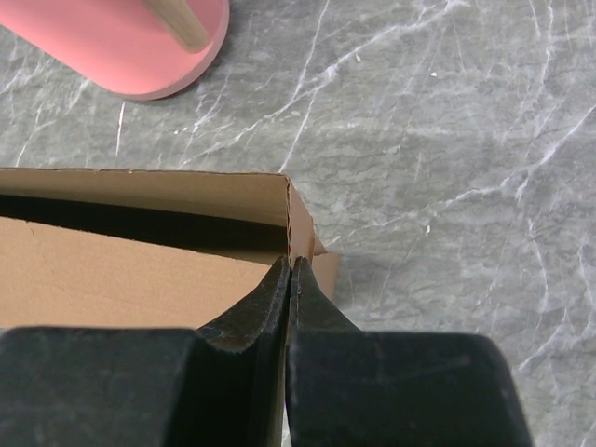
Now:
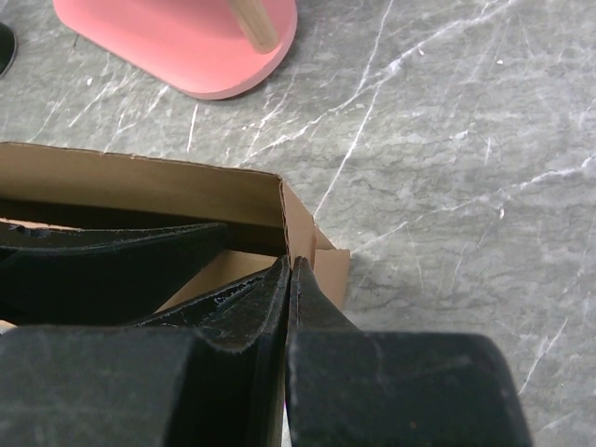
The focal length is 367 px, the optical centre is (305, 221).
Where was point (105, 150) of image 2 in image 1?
[23, 150]
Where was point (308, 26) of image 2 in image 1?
[242, 19]
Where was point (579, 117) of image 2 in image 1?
[502, 137]
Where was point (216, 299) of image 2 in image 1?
moved
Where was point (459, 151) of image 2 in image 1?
[391, 166]
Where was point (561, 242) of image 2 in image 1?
[478, 258]
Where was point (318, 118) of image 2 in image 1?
[253, 125]
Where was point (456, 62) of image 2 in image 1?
[392, 72]
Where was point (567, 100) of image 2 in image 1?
[493, 118]
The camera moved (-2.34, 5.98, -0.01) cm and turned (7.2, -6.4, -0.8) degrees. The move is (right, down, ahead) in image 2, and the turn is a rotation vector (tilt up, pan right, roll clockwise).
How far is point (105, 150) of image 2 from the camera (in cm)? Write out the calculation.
Same point in image 1: (23, 150)
Lens distortion: small
Corrected for the turn = (23, 150) rotated by (-7.2, 6.4, 0.8) degrees = (88, 197)
Shift in y = 197 − 150 = 47 px
Pixels from centre = 197 − 221 = -24 px
Depth = (focal length × move down − pixels from centre × move ahead) ÷ shift = (367 × 5.98 − (-24) × (-0.01)) ÷ 47 = (2194.66 − 0.24) ÷ 47 = 2194.42 ÷ 47 = 46.7 cm
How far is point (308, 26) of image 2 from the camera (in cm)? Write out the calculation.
Same point in image 1: (242, 19)
Lens distortion: small
Corrected for the turn = (242, 19) rotated by (-7.2, 6.4, 0.8) degrees = (288, 77)
Shift in y = 77 − 26 = 51 px
Pixels from centre = 77 − 221 = -144 px
Depth = (focal length × move down − pixels from centre × move ahead) ÷ shift = (367 × 5.98 − (-144) × (-0.01)) ÷ 51 = (2194.66 − 1.44) ÷ 51 = 2193.22 ÷ 51 = 43.0 cm
